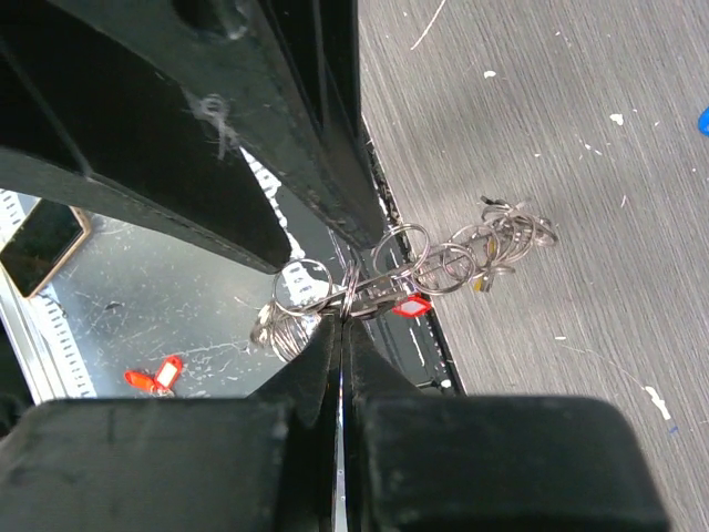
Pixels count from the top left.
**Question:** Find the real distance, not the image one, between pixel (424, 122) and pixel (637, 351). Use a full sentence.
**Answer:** The actual distance between pixel (424, 122) and pixel (637, 351) is close to 26.7 cm.

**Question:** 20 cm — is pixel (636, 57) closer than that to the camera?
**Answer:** no

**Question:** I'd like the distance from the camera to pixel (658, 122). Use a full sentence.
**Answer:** Relative to the camera, pixel (658, 122) sits at a depth of 33.1 cm.

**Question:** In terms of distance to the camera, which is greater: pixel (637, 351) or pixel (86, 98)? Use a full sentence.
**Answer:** As for pixel (637, 351) and pixel (86, 98), the farther away is pixel (637, 351).

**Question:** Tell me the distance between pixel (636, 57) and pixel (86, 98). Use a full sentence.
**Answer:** A string stretched from pixel (636, 57) to pixel (86, 98) would measure 38.3 cm.

